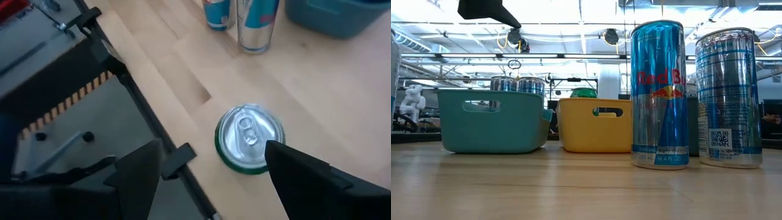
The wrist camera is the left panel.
How far left/right must the TCP travel to sit in line with the lone green-sided can at (250, 137), in m? A rough figure will do. Number only. Count right as positive. 0.04
How far away does the lone green-sided can at (250, 137) sit from the point where this was shot, in m? A rough figure will do. Number only. 0.17
